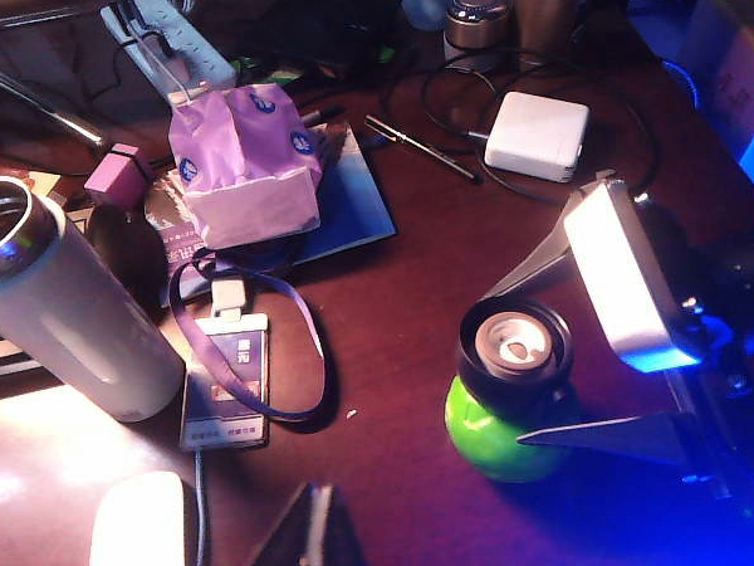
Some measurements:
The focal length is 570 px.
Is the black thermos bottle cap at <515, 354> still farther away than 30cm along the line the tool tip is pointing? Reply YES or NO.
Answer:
NO.
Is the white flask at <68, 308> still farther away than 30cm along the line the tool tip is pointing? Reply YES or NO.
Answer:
NO.
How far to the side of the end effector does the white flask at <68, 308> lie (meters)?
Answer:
0.159 left
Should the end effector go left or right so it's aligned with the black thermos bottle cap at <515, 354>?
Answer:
right
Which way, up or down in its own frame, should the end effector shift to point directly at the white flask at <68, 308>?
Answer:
down
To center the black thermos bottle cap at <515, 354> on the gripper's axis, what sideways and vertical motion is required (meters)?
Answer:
0.084 right, then 0.113 down
